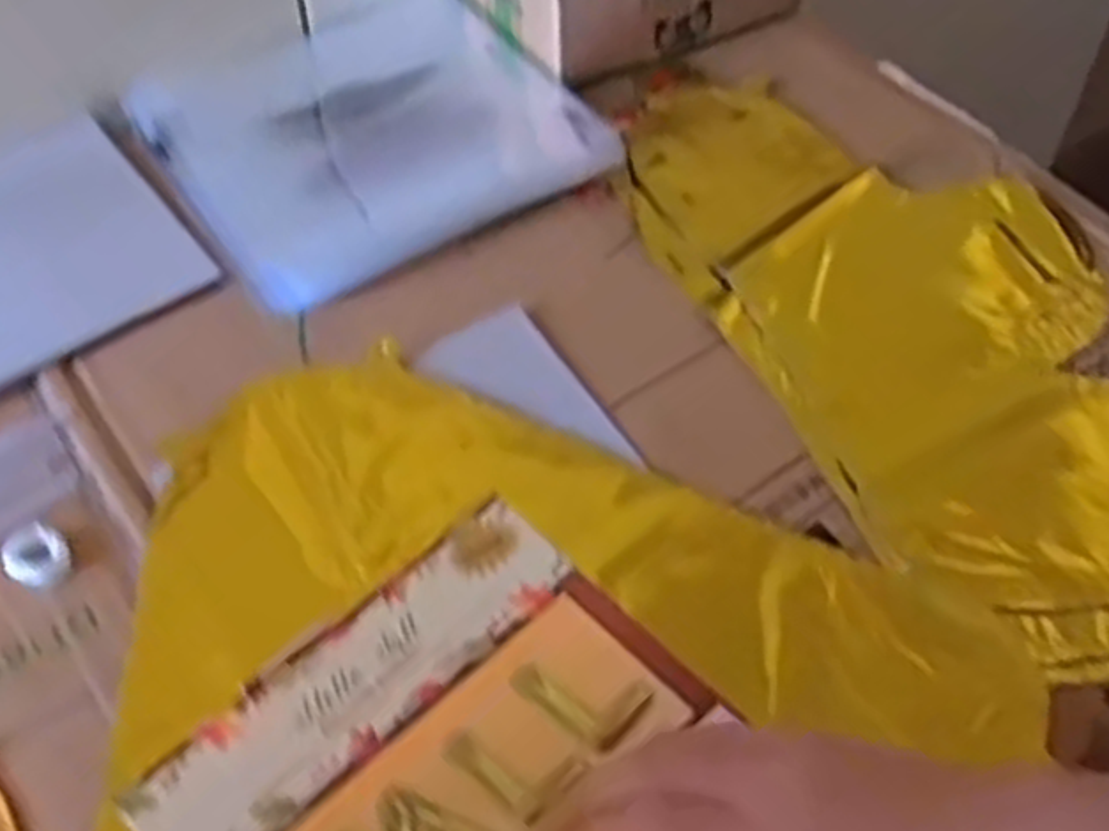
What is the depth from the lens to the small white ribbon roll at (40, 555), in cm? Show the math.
Opposite edges: (0, 555), (72, 555)
Actual size across the line of sight ≈ 3.2 cm
Size in pixels = 72 − 0 = 72 px
Focal length ≈ 1200 px
Depth = focal length × actual size ÷ size in pixels = 1200 × 3.2 ÷ 72 = 53.3 cm
